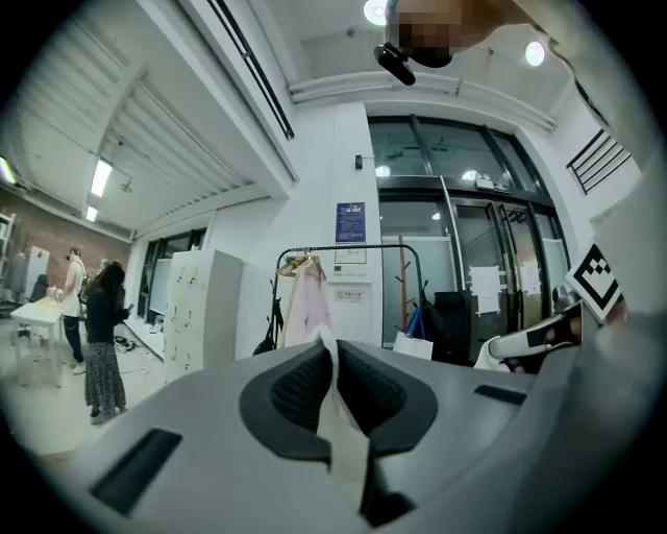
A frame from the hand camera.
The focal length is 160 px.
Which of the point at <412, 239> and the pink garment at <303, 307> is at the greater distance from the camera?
The point at <412, 239>.
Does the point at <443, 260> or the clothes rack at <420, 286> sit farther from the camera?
The point at <443, 260>.
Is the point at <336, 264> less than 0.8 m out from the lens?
No.
